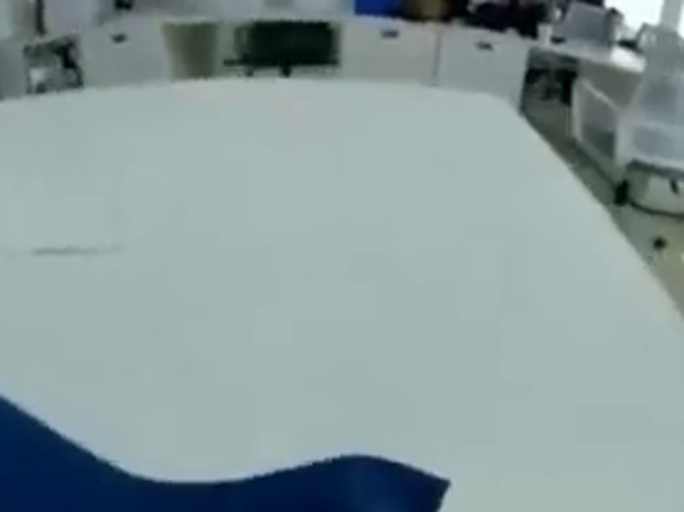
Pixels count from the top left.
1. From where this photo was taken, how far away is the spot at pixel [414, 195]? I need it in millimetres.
519
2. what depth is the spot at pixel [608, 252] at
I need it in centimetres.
45.5
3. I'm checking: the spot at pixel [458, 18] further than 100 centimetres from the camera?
Yes.
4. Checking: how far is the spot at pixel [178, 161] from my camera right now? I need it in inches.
22.7
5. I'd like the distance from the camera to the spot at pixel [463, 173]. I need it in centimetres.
58.2
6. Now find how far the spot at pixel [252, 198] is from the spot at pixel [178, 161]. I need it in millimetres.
140
